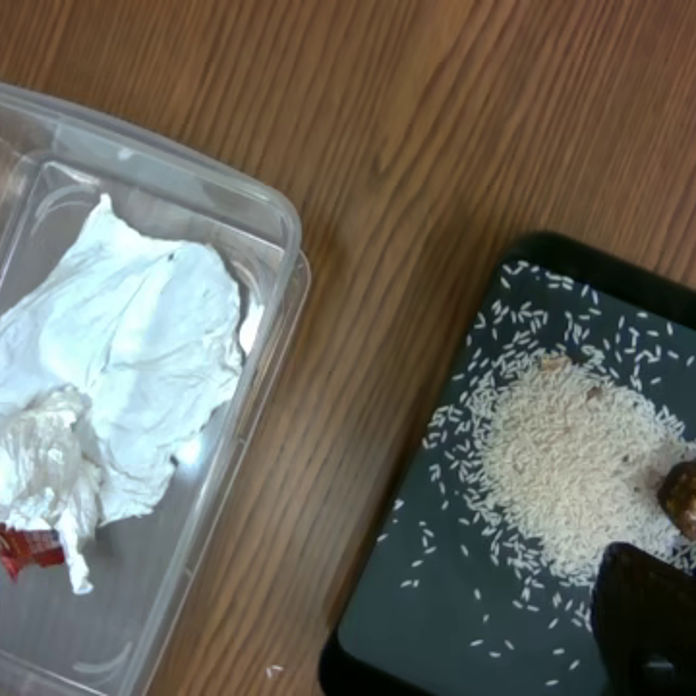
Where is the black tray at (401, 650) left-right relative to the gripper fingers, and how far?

6.3 cm to the right

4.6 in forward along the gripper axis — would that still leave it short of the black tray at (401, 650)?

yes

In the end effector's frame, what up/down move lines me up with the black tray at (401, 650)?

24.2 cm down

